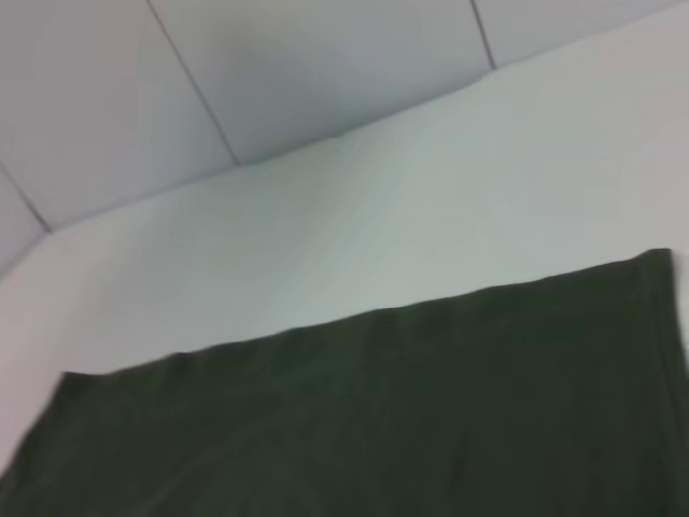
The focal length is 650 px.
Prompt: Tell me the distance from the camera to the spot at (644, 444).
Response: 31.3 cm.

Prompt: How far is the spot at (85, 297) beyond the spot at (598, 264) as seen from the camera?
Response: 35.7 cm.

Prompt: For the log: distance between the spot at (64, 298) and the spot at (434, 133)?
Response: 50.2 cm.

